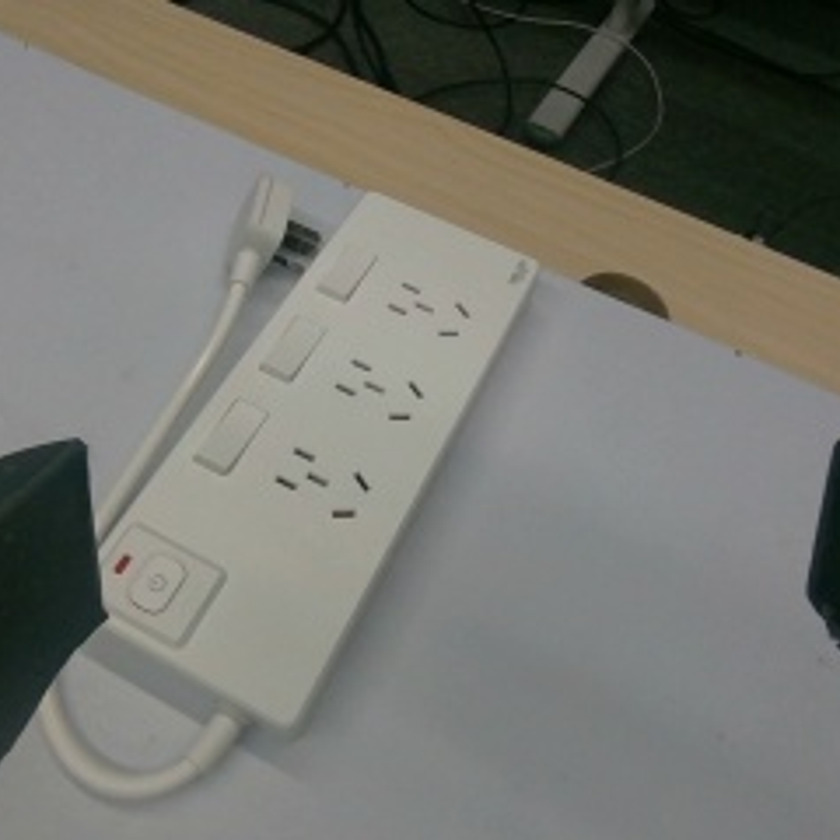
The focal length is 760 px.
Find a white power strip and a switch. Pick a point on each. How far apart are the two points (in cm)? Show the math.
White power strip: at (253, 533), depth ~ 25.8 cm
Switch: at (302, 337), depth ~ 29.9 cm
Offset across the image ~ 7.2 cm
Depth offset = 29.9 - 25.8 = 4.1 cm
Distance = sqrt(offset across the image**2 + depth offset**2) = sqrt(7.2**2 + 4.1**2) = 8.3 cm
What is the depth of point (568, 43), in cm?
148.8
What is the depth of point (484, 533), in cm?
29.0
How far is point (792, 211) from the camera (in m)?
1.299
